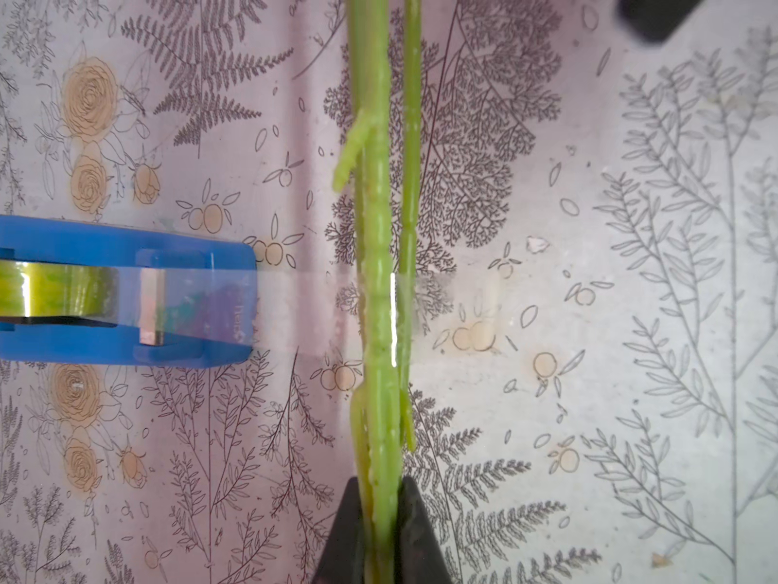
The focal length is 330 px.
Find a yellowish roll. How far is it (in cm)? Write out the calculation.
Position in the image: (9, 288)
Edge pixels: (30, 316), (34, 262)
Size in pixels = √((34 - 30)² + (316 - 262)²) = 54 px
Actual size ≈ 1.8 cm
Depth = focal length × actual size / size in pixels = 330 × 1.8 / 54 = 11.0 cm
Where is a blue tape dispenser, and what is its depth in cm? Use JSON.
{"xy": [58, 290], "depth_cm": 11.7}
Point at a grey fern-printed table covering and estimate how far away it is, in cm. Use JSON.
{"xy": [638, 394], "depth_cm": 11.1}
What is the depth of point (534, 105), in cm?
11.4
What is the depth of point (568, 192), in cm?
11.3
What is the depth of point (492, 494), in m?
0.124
